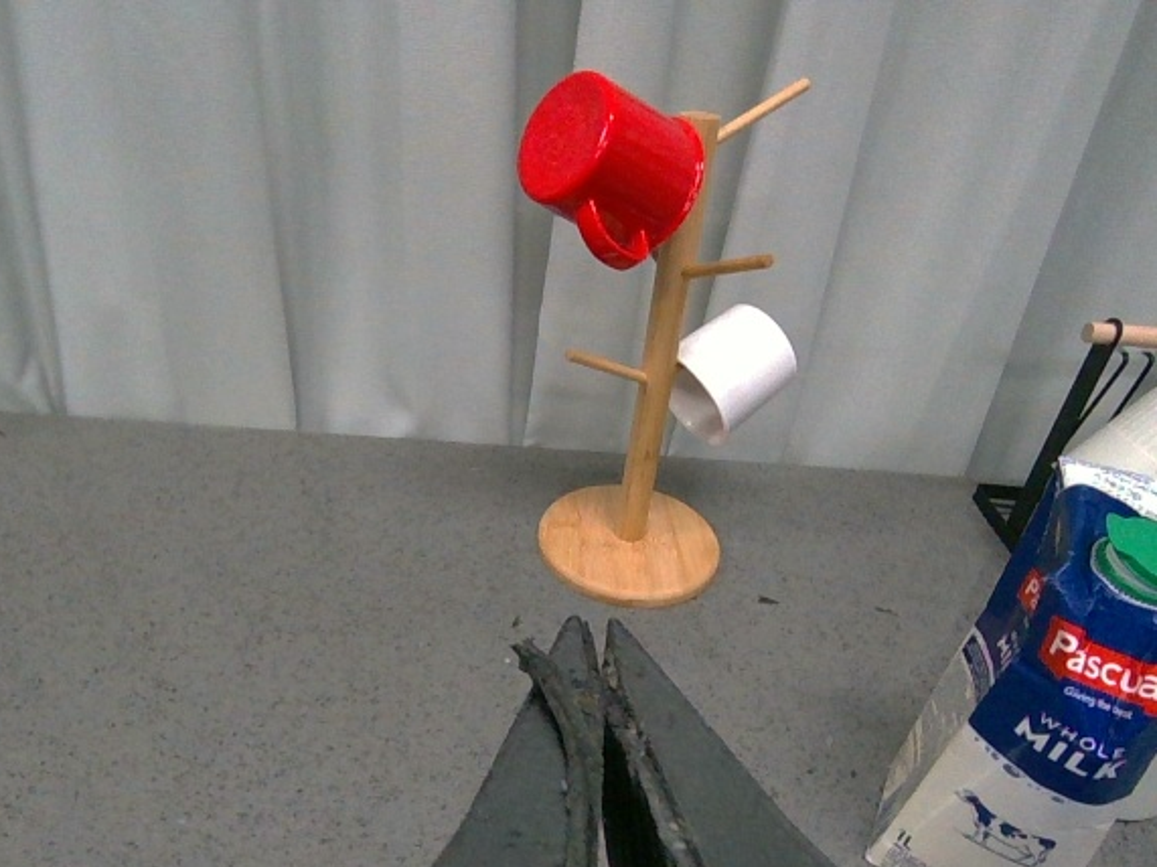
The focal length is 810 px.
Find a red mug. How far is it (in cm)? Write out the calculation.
Pixel: (614, 163)
Edge pixels: (544, 100), (680, 224)
Span in the image = sqrt((680 - 544)**2 + (224 - 100)**2) = 184 px
Actual span ~ 9.3 cm
Depth = focal length * actual span / span in the image = 810 * 9.3 / 184 = 40.9 cm
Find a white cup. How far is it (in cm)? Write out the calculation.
Pixel: (736, 359)
Edge pixels: (675, 416), (775, 324)
Span in the image = sqrt((775 - 675)**2 + (416 - 324)**2) = 136 px
Actual span ~ 9.1 cm
Depth = focal length * actual span / span in the image = 810 * 9.1 / 136 = 54.2 cm
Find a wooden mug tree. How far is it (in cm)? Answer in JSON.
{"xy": [623, 541], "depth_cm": 57.6}
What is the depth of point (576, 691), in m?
0.082
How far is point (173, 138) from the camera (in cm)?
57.8
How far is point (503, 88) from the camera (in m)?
0.552
